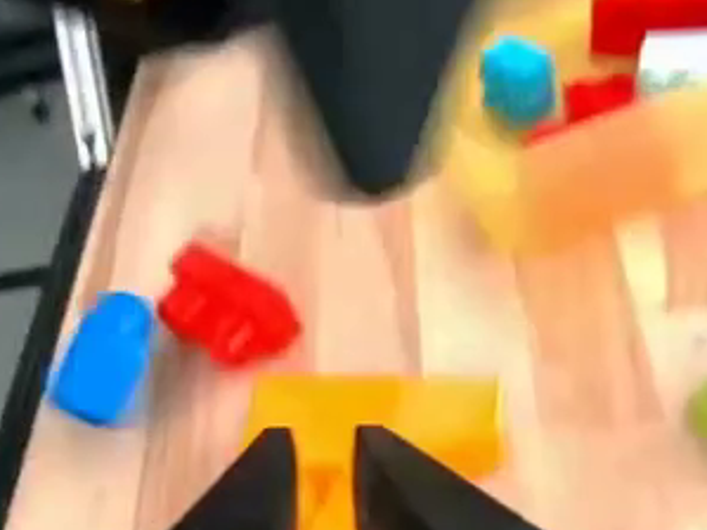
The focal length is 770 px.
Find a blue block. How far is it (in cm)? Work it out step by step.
Location: (102, 370)
Edges: (80, 416), (139, 298)
Span in the image = √((139 - 80)² + (416 - 298)²) = 132 px
Real span ≈ 6.1 cm
Distance = focal length · real span / span in the image = 770 · 6.1 / 132 = 35.6 cm
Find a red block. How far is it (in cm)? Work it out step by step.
Location: (228, 311)
Edges: (174, 284), (284, 344)
Span in the image = √((284 - 174)² + (344 - 284)²) = 125 px
Real span ≈ 5.9 cm
Distance = focal length · real span / span in the image = 770 · 5.9 / 125 = 36.3 cm
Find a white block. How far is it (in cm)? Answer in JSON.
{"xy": [679, 50], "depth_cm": 34.7}
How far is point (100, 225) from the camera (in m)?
0.45
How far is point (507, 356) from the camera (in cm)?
31.6
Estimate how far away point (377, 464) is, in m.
0.09
